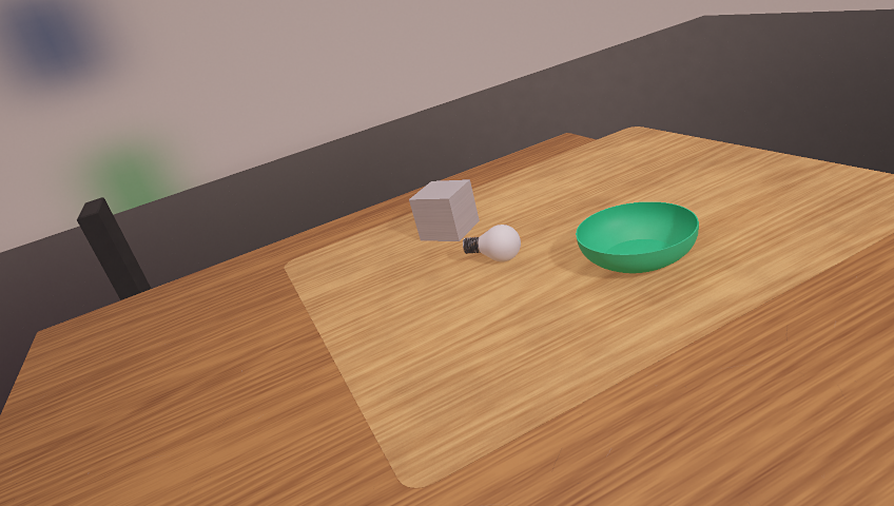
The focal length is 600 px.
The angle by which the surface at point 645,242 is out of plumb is 88°.
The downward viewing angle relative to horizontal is 25°.
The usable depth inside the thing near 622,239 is 2.9cm.
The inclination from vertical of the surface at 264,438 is 90°.
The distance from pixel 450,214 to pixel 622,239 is 18.3cm.
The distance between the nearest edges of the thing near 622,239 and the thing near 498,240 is 5.8cm.
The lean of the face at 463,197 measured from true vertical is 0°.
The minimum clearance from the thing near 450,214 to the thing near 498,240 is 4.7cm.
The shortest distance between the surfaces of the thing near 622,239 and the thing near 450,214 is 14.8cm.
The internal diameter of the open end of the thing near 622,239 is 10.1cm.
